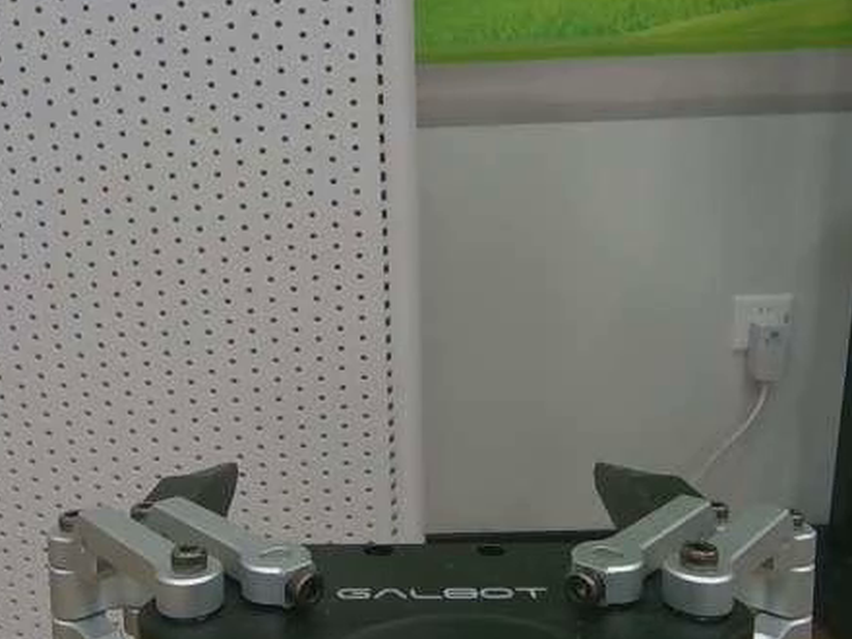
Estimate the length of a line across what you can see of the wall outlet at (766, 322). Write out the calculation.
Actual size ≈ 7.8 cm
Opposite edges: (734, 322), (791, 322)
Size in pixels = 791 − 734 = 57 px
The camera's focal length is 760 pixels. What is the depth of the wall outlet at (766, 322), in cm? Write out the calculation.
Distance from the camera = focal length × actual size / size in pixels = 760 × 7.8 / 57 = 104.0 cm
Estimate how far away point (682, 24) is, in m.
1.02
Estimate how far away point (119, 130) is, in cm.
55.6
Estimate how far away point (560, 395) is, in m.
1.15
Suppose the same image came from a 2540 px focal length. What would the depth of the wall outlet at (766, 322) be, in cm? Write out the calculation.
Distance from the camera = focal length × actual size / size in pixels = 2540 × 7.8 / 57 = 347.6 cm
